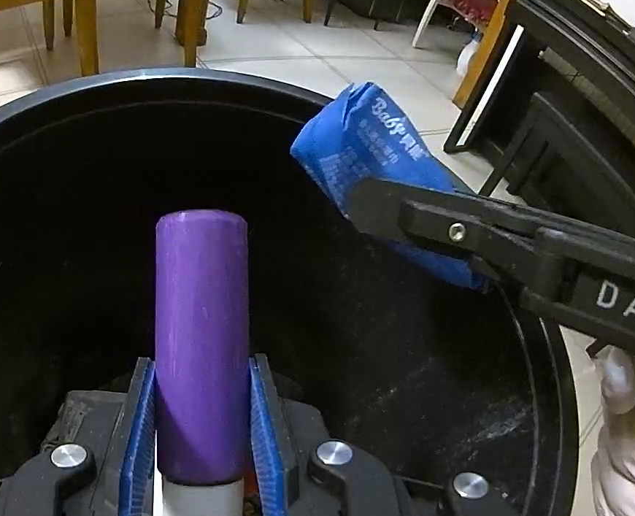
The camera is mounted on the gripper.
(1) Which one is less deep in the scene, the point at (523, 86) or the purple bottle @ (203, 327)? Answer in JSON.
Solution: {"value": "purple bottle @ (203, 327)"}
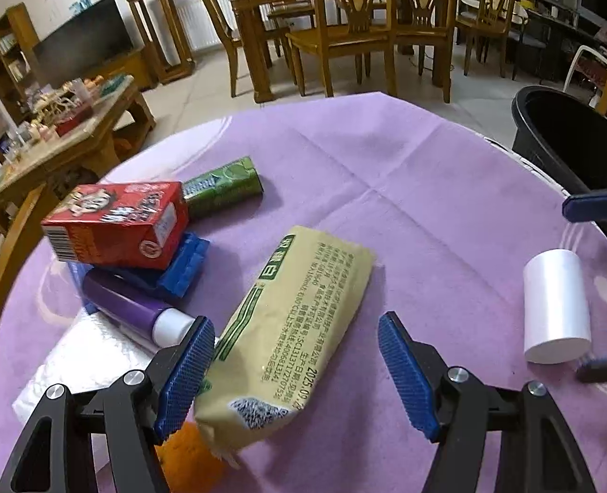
(2) Which one is less deep in the scene, the purple tablecloth @ (398, 194) or the point at (404, 63)? Answer in JSON.
Solution: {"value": "purple tablecloth @ (398, 194)"}
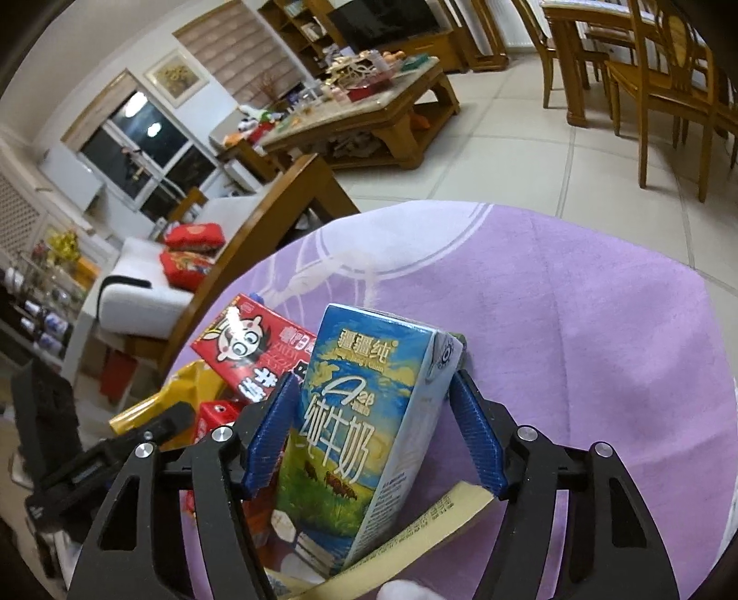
(3) Which one is less deep in the scene, the point at (517, 489) or the blue milk carton @ (365, 416)? Answer in JSON.
Solution: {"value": "point at (517, 489)"}
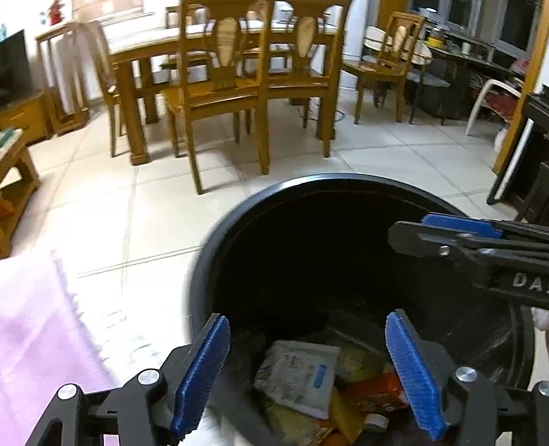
(4) Which one is less deep in the scene, the black bin @ (237, 249) or the point at (452, 80)? Answer in JSON.
Solution: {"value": "black bin @ (237, 249)"}
